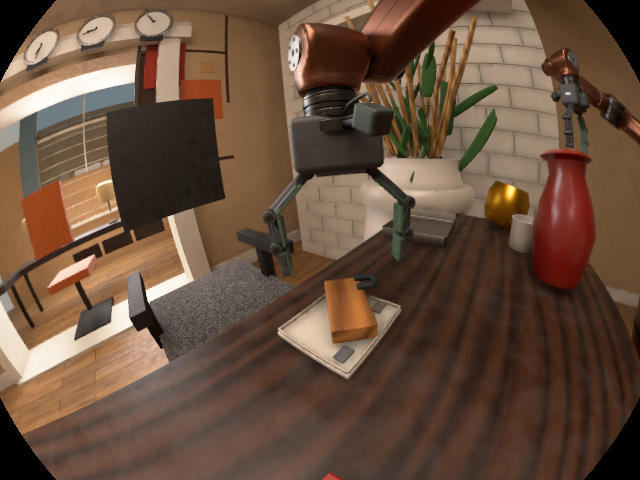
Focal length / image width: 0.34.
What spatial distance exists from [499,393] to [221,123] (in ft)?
7.891

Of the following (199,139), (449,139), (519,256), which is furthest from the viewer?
(449,139)

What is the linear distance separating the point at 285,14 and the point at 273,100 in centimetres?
121.8

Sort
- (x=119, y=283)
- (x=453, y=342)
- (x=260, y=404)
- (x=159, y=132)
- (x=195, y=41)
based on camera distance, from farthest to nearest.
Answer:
(x=119, y=283) → (x=195, y=41) → (x=159, y=132) → (x=453, y=342) → (x=260, y=404)

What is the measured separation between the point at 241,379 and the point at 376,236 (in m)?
0.539

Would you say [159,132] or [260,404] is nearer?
[260,404]

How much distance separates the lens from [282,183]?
2497mm

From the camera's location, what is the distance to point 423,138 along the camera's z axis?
77.1 centimetres

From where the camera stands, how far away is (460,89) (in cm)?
91.3

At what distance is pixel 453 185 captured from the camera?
78.9 centimetres

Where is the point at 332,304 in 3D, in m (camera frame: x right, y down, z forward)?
(0.018, 0.093, 0.299)

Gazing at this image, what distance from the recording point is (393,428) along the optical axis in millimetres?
153

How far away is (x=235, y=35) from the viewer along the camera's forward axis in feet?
4.869

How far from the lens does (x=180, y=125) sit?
717 mm

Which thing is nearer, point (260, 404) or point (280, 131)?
point (260, 404)

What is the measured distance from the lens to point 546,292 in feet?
0.854

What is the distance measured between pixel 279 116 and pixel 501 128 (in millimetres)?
2257

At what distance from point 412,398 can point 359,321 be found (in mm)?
121

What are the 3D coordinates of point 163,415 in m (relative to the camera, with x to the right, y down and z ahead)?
(-0.199, 0.223, 0.155)

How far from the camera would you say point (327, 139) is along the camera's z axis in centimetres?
19.4

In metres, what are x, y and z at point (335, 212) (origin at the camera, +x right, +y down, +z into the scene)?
(0.142, -0.253, 1.961)

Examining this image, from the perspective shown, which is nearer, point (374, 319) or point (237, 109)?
point (374, 319)

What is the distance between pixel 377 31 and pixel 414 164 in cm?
73.8
